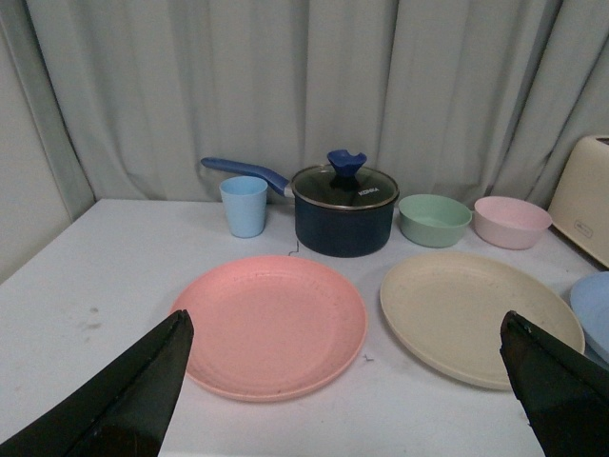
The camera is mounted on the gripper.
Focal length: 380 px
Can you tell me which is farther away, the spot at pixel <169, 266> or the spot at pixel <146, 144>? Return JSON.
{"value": "spot at pixel <146, 144>"}
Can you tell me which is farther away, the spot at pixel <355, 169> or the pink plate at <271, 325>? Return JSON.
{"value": "spot at pixel <355, 169>"}
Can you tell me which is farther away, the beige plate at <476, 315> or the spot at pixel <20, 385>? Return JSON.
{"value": "beige plate at <476, 315>"}
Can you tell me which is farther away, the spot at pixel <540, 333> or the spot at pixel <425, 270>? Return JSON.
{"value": "spot at pixel <425, 270>"}
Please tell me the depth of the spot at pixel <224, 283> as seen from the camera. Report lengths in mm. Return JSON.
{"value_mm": 504}
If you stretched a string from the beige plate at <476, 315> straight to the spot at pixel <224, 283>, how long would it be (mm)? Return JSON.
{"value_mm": 323}
